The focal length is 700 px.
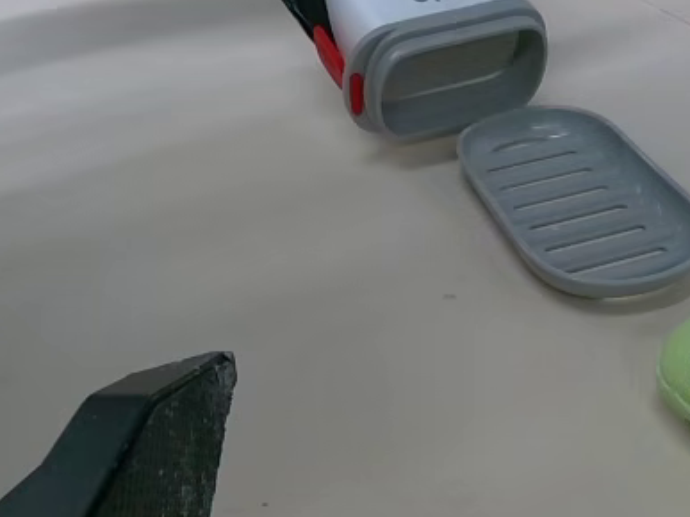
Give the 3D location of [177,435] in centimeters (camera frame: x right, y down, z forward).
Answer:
(-1.9, 2.0, 8.0)

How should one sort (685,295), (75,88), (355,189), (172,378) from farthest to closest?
(75,88)
(355,189)
(685,295)
(172,378)

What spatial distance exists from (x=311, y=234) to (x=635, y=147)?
0.11 meters

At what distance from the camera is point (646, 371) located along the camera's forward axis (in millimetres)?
163

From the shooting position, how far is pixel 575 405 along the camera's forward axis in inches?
6.22

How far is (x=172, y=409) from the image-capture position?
0.260 ft

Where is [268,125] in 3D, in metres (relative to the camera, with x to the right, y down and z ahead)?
(-0.030, -0.052, 0.283)

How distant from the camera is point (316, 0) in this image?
0.27m

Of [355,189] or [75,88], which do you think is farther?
[75,88]

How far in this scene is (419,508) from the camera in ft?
0.46

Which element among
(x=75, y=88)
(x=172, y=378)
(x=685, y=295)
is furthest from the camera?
(x=75, y=88)

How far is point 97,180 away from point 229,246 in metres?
0.07

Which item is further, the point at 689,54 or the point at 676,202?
the point at 689,54

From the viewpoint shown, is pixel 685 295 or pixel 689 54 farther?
pixel 689 54

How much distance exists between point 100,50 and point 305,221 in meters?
0.20

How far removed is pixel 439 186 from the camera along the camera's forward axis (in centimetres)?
23.6

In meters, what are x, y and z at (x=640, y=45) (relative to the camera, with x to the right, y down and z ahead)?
(0.127, -0.091, 0.297)

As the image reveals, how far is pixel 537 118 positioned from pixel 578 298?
3.40 inches

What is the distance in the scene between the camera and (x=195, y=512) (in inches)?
3.33

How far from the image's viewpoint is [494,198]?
22.0 centimetres

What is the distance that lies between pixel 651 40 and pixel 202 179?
0.20 meters

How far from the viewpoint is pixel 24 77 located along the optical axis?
35.3cm

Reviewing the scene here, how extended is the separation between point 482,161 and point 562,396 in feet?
0.33
